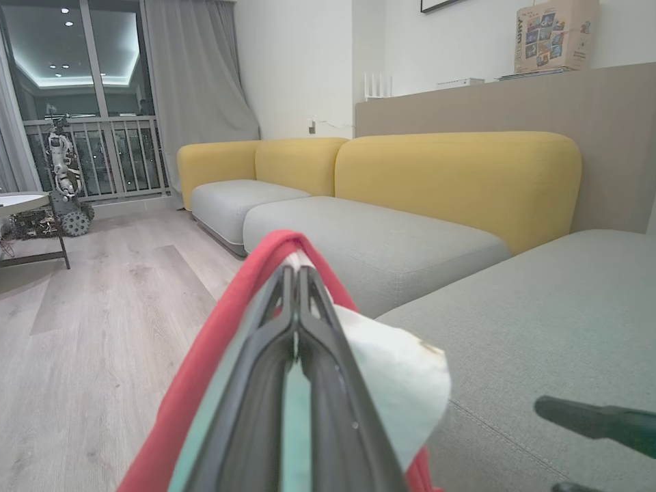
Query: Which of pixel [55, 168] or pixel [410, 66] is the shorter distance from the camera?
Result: pixel [410, 66]
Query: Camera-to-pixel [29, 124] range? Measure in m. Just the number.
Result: 2.67
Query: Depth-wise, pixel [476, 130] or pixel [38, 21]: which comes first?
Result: pixel [476, 130]
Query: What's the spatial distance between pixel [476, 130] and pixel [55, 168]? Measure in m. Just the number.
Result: 2.96
